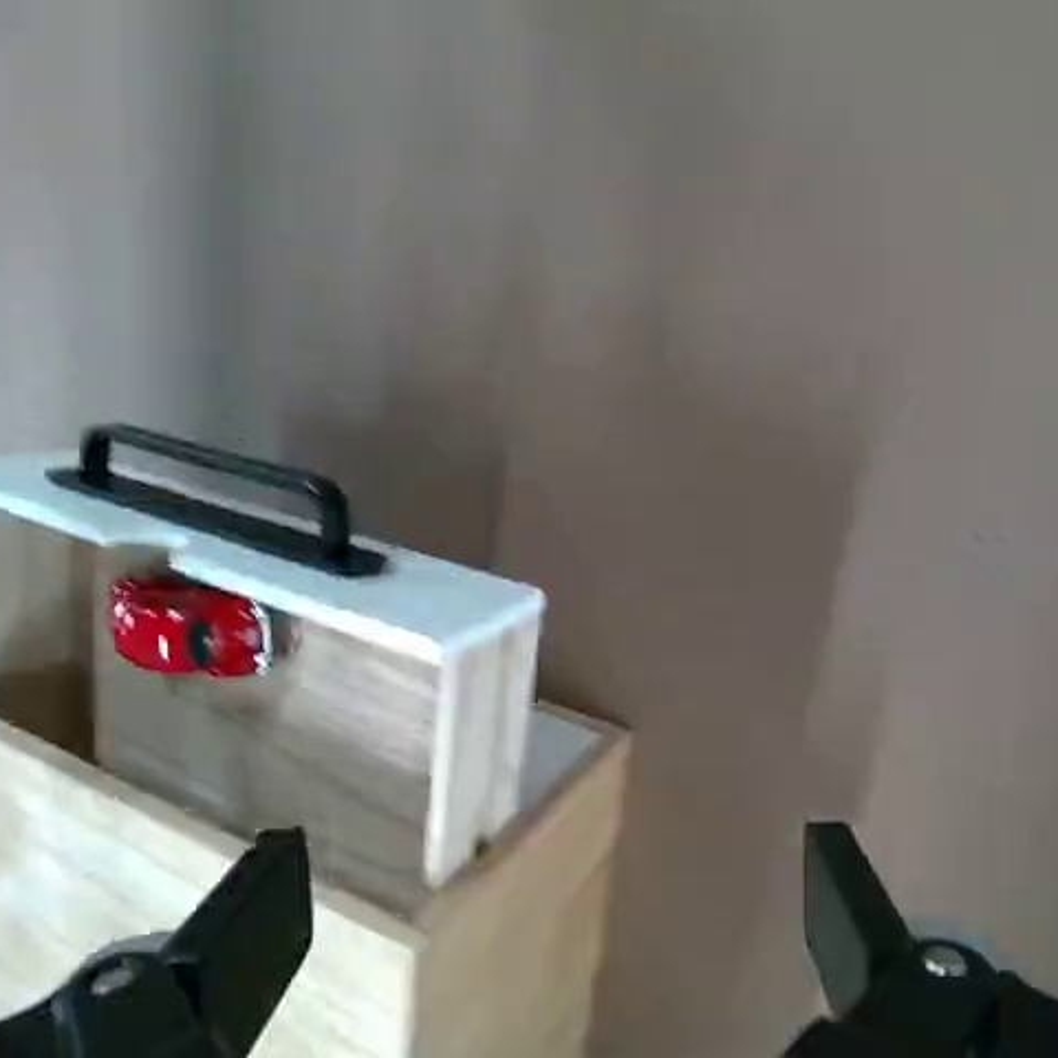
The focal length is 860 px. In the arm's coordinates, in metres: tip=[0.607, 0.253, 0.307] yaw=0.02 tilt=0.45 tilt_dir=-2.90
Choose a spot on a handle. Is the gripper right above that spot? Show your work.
Handle: pixel (331, 549)
Where the gripper would land: (856, 525)
Error right in the picture ≈ -0.194 m
Error up in the picture ≈ 0.003 m
Picture right, in the arm's axes = (cos(yaw), sin(yaw)) = (cos(0.02), sin(0.02)) = (1.000, 0.020)
Picture up, in the arm's axes = (-sin(yaw), cos(yaw)) = (-0.020, 1.000)
Move = error right × picture right + error up × picture up = -0.194 × (1.000, 0.020) + 0.003 × (-0.020, 1.000) = (-0.194, -0.001) m
Goal = tip + move = (0.607, 0.253) + (-0.194, -0.001) = (0.413, 0.252) m
Length of the move = √((-0.194)² + (-0.001)²) = 0.194 m
Lined up (within 0.02 m)? 0.194 ≥ 0.02, so no
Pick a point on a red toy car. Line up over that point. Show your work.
Red toy car: pixel (175, 627)
Where the gripper would land: (856, 525)
Error right in the picture ≈ -0.297 m
Error up in the picture ≈ -0.044 m
Picture right, in the arm's axes = (cos(yaw), sin(yaw)) = (cos(0.02), sin(0.02)) = (1.000, 0.020)
Picture up, in the arm's axes = (-sin(yaw), cos(yaw)) = (-0.020, 1.000)
Move = error right × picture right + error up × picture up = -0.297 × (1.000, 0.020) + (-0.044) × (-0.020, 1.000) = (-0.296, -0.050) m
Goal = tip + move = (0.607, 0.253) + (-0.296, -0.050) = (0.311, 0.203) m
Length of the move = √((-0.296)² + (-0.050)²) = 0.300 m
Already lined up (within 0.02 m)? 0.300 ≥ 0.02, so no
